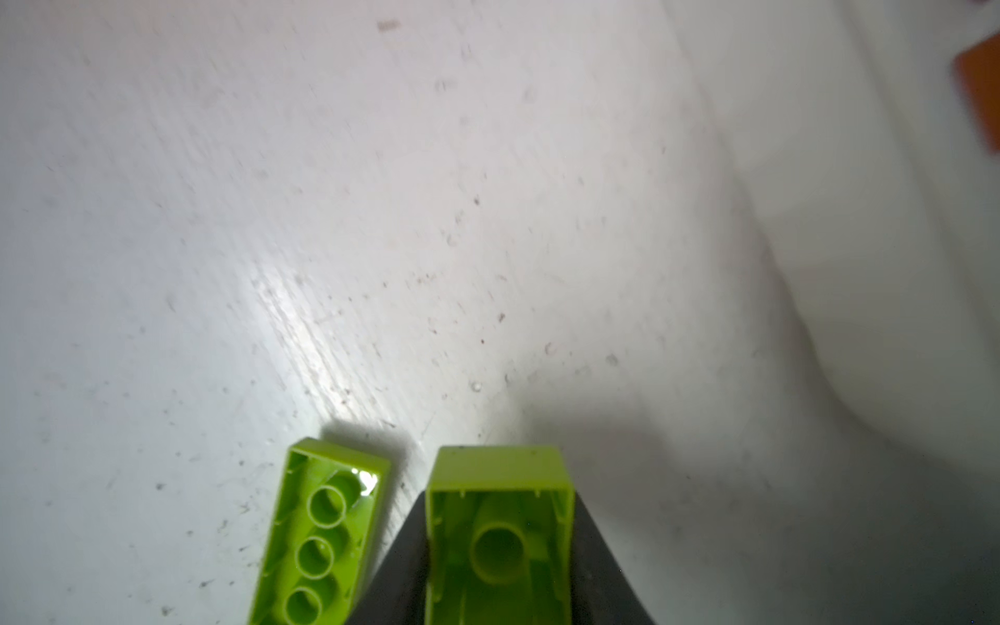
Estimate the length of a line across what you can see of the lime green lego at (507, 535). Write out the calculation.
Actual size ≈ 3.1 cm
Opposite edges: (428, 535), (571, 536)
Apparent size = sqrt((571 - 428)^2 + (536 - 535)^2) = 143 px
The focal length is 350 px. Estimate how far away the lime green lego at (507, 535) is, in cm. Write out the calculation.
Distance = focal length * actual size / apparent size = 350 * 3.1 / 143 = 7.6 cm
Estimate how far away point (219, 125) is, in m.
0.127
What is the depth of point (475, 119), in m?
0.124
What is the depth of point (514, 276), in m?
0.124
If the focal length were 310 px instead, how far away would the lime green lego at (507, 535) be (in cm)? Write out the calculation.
Distance = focal length * actual size / apparent size = 310 * 3.1 / 143 = 6.7 cm
